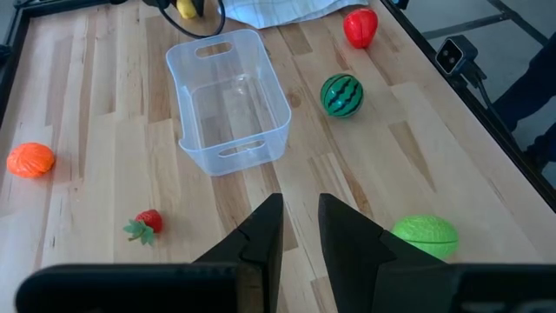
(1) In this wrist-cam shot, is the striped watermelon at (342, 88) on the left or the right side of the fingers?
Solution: Right, as far as I can tell.
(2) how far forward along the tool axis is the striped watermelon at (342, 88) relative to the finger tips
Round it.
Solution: Estimated 31 centimeters.
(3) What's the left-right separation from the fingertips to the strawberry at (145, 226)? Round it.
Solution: Should be 17 centimeters to the left.
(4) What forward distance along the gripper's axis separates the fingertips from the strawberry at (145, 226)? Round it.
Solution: It's 19 centimeters.
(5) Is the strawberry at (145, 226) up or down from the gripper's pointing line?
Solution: Move down.
